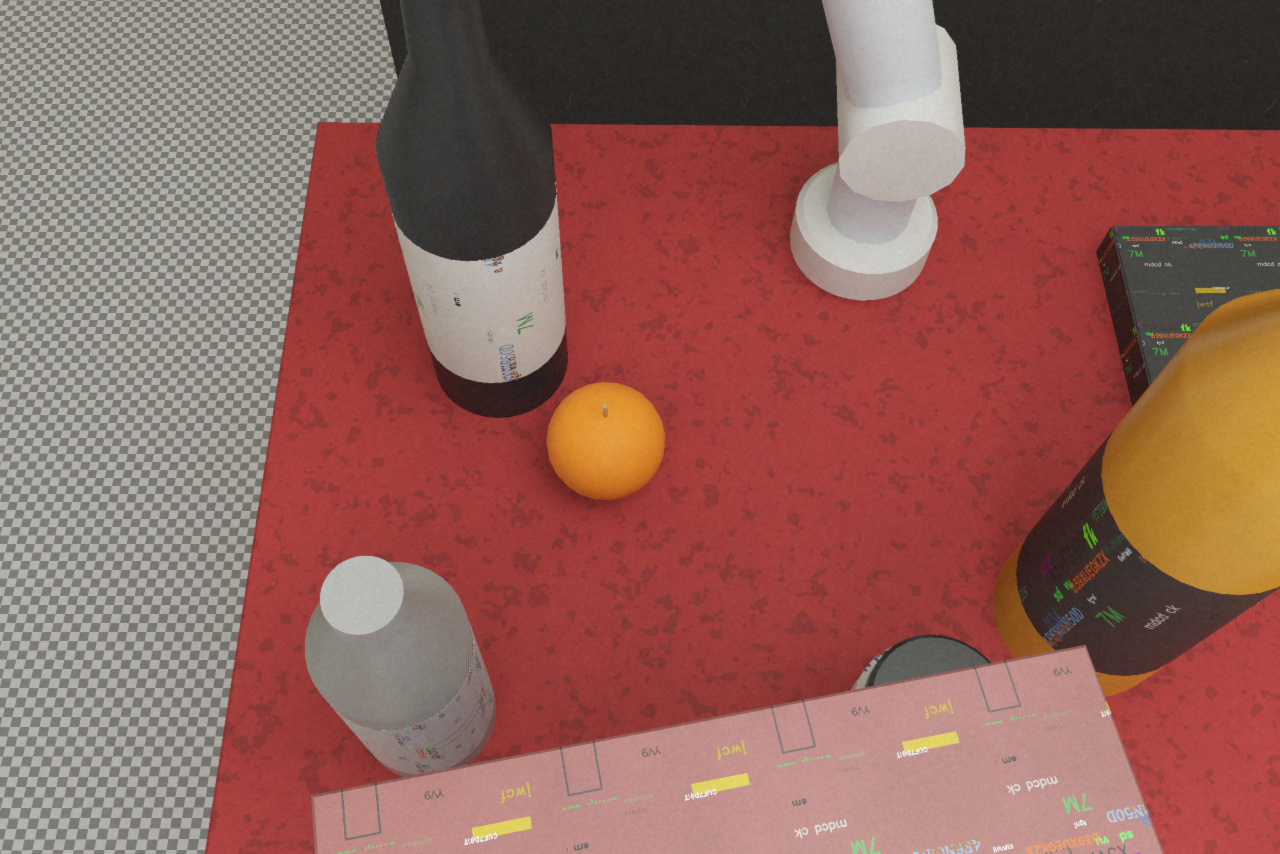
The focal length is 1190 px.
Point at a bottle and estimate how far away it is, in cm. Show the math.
Pixel: (401, 665)
Edges: (320, 693), (474, 637)
Size in pixels = sqrt((474 - 320)**2 + (693 - 637)**2) = 164 px
Physical size ~ 6.3 cm
Depth = focal length * physical size / size in pixels = 1190 * 6.3 / 164 = 45.7 cm
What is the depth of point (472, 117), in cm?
47.1
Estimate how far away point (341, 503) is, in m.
0.636
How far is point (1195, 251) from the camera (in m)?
0.690
